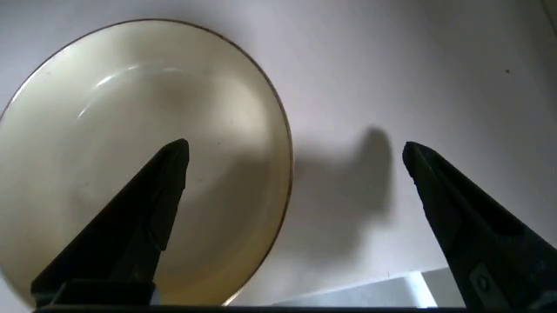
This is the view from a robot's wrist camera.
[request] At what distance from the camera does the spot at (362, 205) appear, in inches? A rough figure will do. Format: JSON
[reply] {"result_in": 5}
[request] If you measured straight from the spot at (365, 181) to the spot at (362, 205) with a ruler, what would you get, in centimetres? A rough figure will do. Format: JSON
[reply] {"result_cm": 1}
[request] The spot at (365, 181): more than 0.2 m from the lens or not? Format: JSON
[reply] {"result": false}
